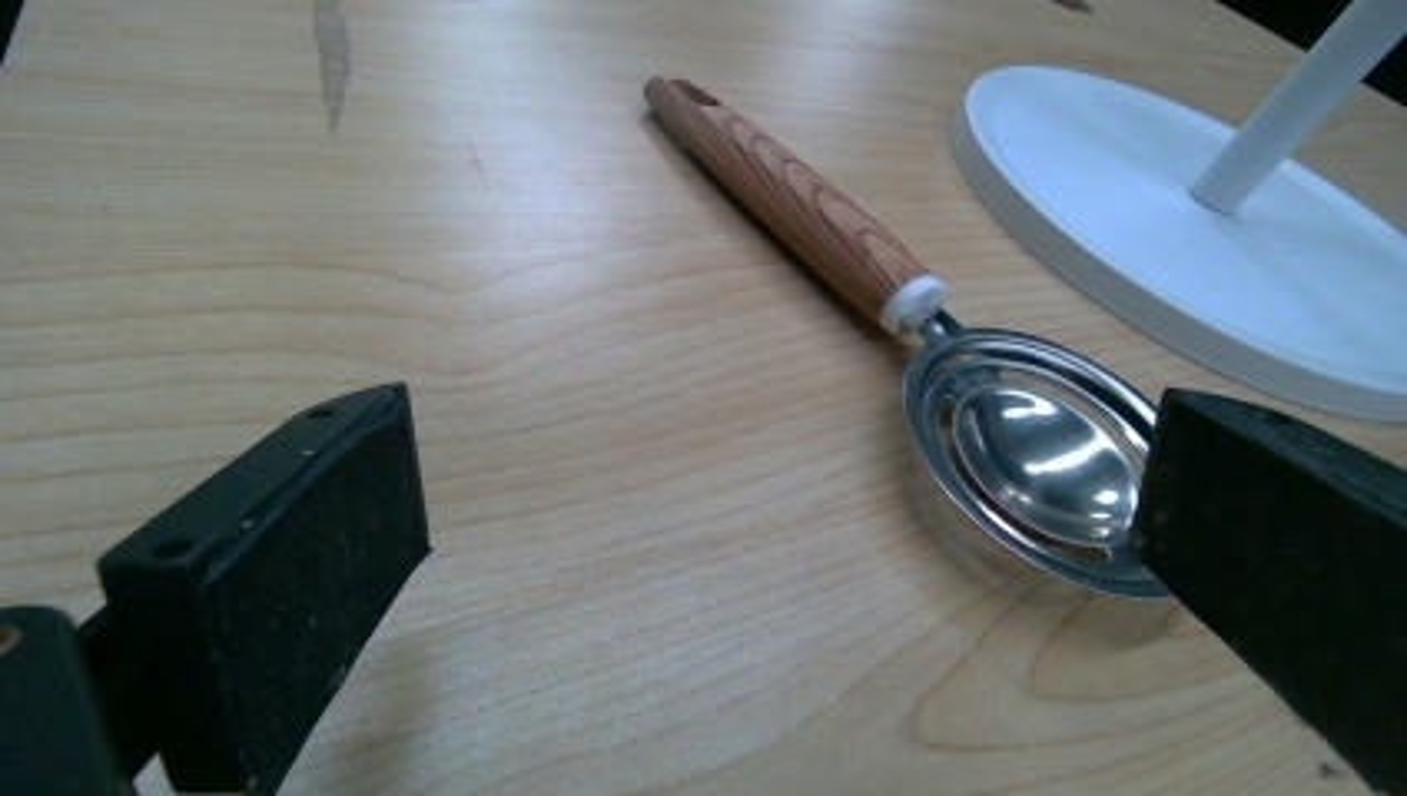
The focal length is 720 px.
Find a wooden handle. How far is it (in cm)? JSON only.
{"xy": [837, 240], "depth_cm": 18.3}
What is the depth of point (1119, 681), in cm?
13.6
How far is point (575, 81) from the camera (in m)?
0.240
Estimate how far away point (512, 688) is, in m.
0.109
